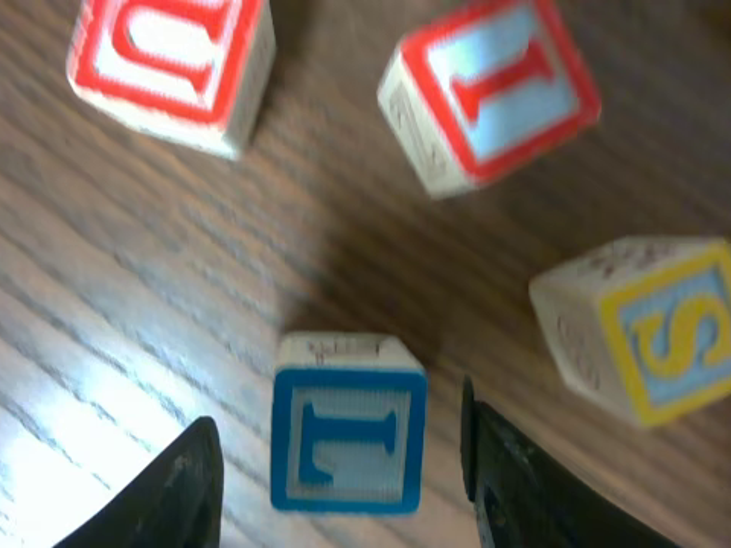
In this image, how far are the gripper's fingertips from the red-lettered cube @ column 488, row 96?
7cm.

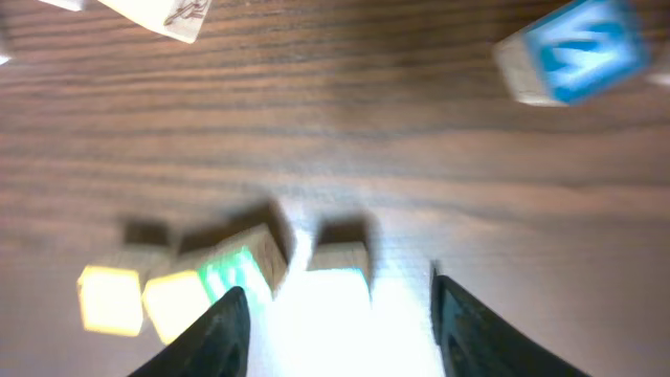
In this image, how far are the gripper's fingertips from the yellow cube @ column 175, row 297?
10cm.

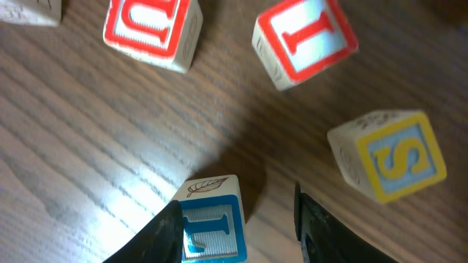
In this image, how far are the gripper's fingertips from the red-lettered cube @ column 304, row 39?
8cm.

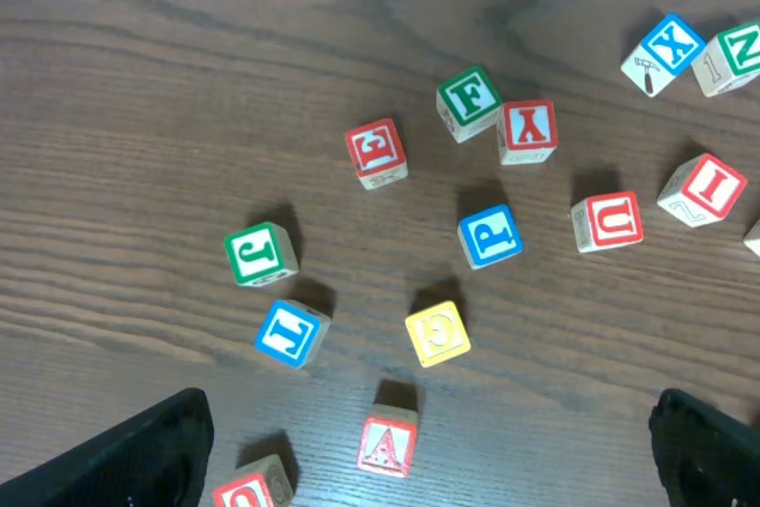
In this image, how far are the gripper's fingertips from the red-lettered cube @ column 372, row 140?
21cm.

